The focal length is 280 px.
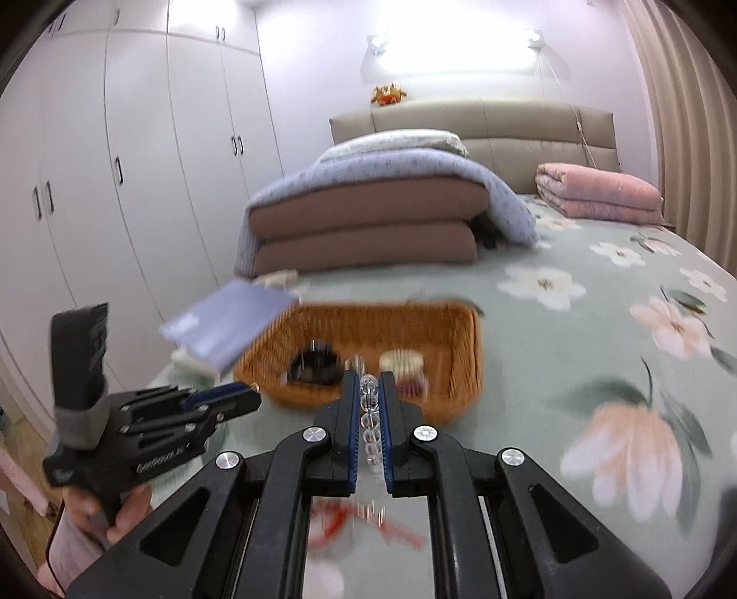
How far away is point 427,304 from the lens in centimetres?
39.0

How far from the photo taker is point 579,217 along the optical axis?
91.2cm

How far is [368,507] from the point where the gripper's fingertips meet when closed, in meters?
0.171

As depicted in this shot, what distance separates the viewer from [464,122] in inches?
52.03

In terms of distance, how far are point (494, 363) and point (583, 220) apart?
1001mm

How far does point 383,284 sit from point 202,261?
3.671 feet

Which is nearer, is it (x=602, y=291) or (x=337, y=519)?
(x=337, y=519)

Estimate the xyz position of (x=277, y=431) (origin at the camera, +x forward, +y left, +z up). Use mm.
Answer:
(310, 110, -152)

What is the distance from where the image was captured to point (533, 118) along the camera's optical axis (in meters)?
1.179

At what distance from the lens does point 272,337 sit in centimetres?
39.5

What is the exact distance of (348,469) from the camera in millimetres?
69

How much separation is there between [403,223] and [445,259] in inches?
5.31

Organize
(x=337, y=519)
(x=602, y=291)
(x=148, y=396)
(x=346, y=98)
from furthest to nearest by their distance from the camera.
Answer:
1. (x=346, y=98)
2. (x=602, y=291)
3. (x=337, y=519)
4. (x=148, y=396)

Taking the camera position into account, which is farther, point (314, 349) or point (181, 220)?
point (181, 220)

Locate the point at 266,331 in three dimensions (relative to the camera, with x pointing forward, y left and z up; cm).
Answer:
(39.6, 14.7, -3.6)

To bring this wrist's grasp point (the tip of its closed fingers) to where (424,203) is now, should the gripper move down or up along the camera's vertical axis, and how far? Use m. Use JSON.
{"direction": "up", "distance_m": 0.280}

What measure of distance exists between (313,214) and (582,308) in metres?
0.637

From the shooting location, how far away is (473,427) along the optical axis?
0.272 meters

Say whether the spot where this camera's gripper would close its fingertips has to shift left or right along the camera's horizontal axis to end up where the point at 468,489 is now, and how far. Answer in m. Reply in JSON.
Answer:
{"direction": "right", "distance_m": 0.024}

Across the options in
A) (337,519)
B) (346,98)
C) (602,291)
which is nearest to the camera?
(337,519)

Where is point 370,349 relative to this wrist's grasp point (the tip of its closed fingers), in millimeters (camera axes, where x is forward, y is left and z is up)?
(282, -3, -25)

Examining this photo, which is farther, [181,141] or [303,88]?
[303,88]

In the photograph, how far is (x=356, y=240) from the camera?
688 mm

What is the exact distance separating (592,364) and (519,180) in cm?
146.3

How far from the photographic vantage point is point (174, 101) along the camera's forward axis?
906 mm

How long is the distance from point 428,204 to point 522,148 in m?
1.210

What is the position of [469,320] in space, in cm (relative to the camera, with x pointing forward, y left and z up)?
(34.4, -13.0, -1.6)
